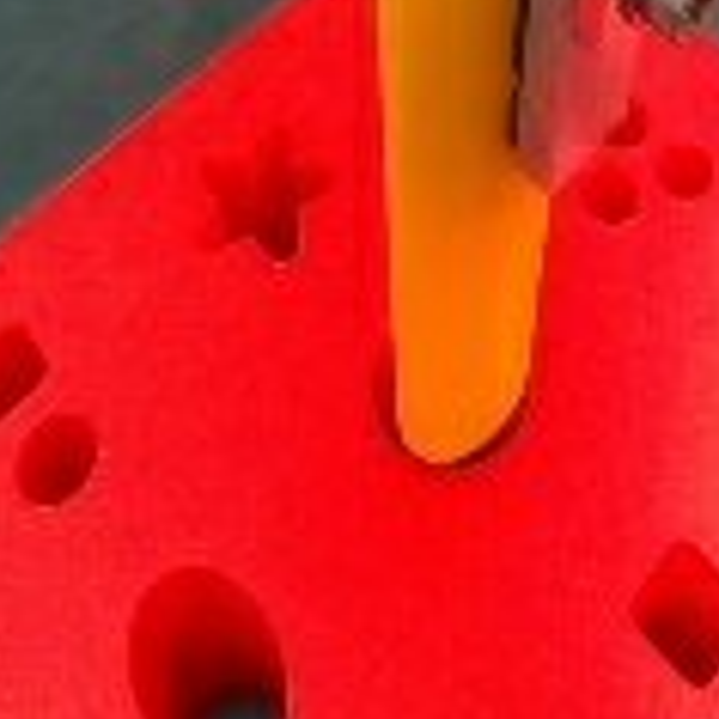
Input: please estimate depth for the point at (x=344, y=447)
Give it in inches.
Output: 8.3 in.
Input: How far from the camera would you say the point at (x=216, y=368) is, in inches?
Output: 8.8 in.
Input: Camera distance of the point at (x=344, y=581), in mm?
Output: 196 mm.
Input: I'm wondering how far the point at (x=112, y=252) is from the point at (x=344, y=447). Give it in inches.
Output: 3.0 in.
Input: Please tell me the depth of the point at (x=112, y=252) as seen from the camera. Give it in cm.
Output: 24.2 cm.
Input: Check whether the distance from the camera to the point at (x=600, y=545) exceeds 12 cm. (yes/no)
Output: Yes.
